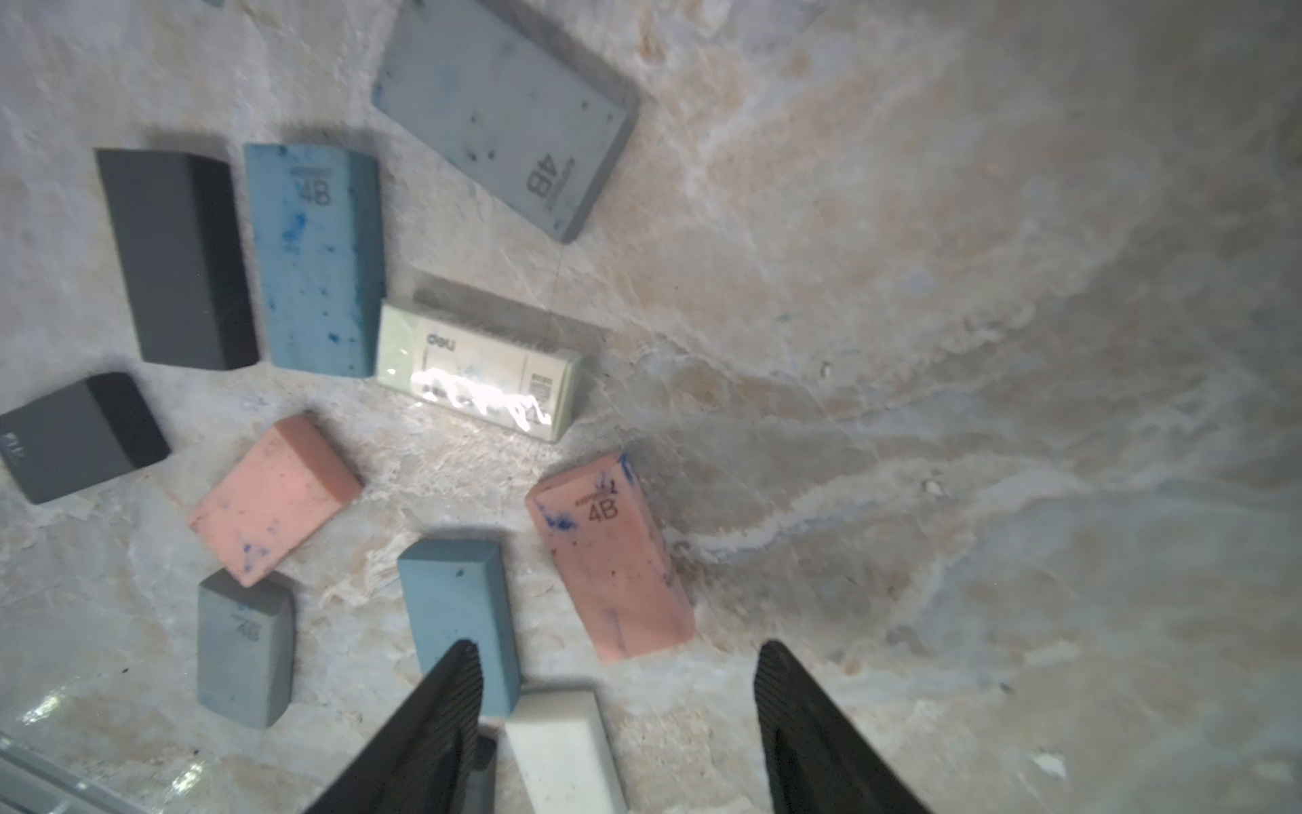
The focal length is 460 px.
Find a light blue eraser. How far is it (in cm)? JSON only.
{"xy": [314, 188], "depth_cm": 9.3}
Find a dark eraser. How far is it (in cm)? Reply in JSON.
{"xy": [169, 193], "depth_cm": 9.9}
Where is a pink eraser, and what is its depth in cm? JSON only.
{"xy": [291, 484], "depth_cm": 11.5}
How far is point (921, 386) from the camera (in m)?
0.095
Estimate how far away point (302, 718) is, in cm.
15.2
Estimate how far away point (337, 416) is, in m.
0.119
